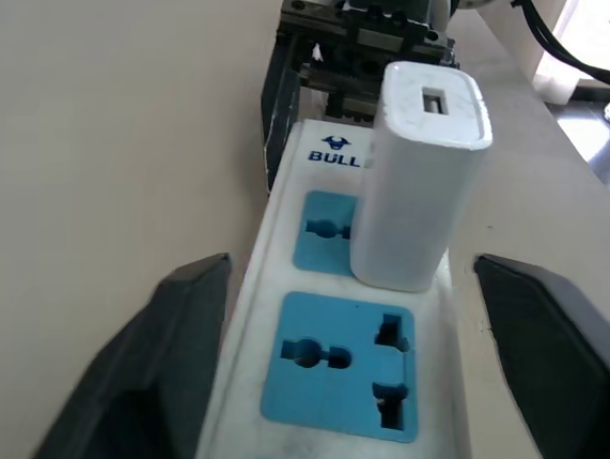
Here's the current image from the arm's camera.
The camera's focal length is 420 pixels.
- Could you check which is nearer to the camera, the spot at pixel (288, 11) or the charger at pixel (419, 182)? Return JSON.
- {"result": "charger at pixel (419, 182)"}
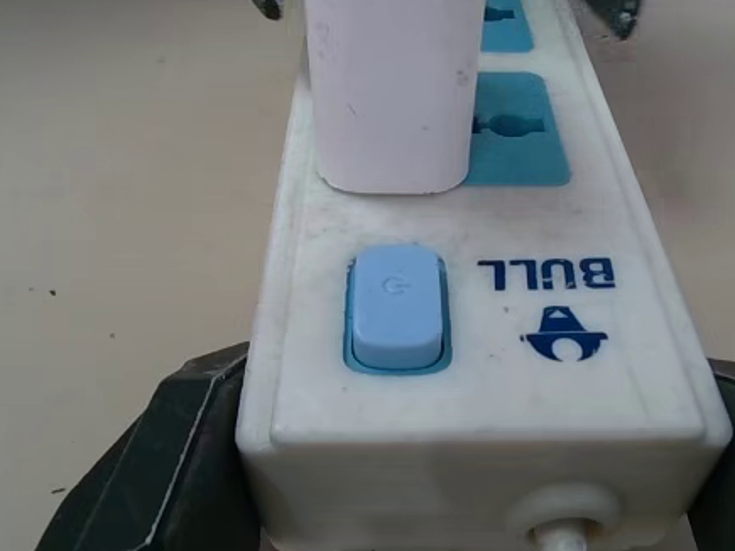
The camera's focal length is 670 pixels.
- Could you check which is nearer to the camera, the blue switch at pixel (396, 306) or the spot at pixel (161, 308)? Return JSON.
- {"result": "blue switch at pixel (396, 306)"}
